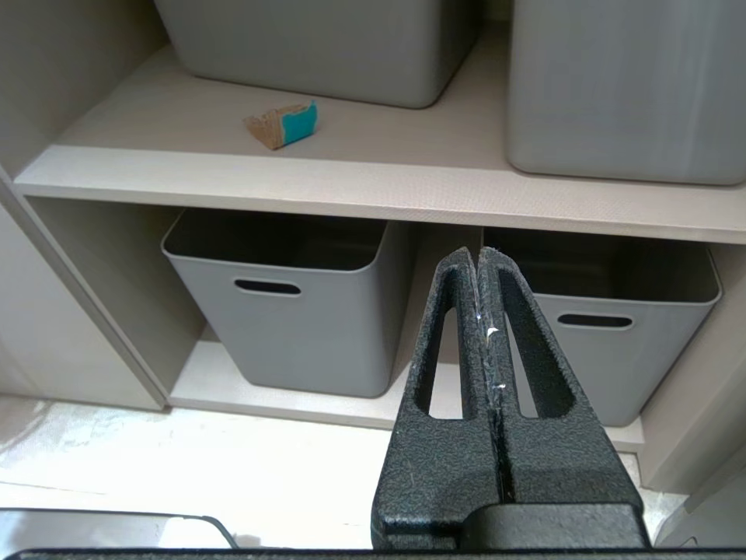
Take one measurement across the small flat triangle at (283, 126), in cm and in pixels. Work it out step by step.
Actual span: about 7.5 cm
Edges: (253, 136), (318, 115)
Span in the image = sqrt((318 - 253)^2 + (136 - 115)^2) = 68 px
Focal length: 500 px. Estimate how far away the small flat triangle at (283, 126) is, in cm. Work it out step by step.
Depth = focal length * actual span / span in the image = 500 * 7.5 / 68 = 55.1 cm
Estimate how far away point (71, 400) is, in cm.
79.6
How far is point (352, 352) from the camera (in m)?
0.670
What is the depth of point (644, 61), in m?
0.377
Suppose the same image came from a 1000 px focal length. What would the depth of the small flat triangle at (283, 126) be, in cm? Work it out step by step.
Depth = focal length * actual span / span in the image = 1000 * 7.5 / 68 = 110.3 cm
